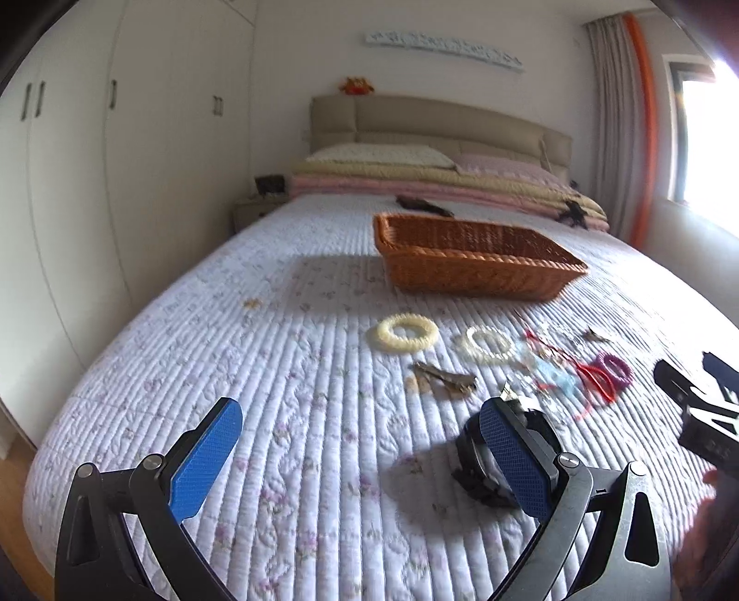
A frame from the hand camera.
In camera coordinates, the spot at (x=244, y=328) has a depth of 27 centimetres.
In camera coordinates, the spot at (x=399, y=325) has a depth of 28 centimetres.
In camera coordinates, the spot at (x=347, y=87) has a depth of 146 centimetres.
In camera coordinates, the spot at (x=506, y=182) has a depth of 115 centimetres.
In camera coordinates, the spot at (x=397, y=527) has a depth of 12 centimetres.
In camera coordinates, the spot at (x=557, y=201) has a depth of 115 centimetres.
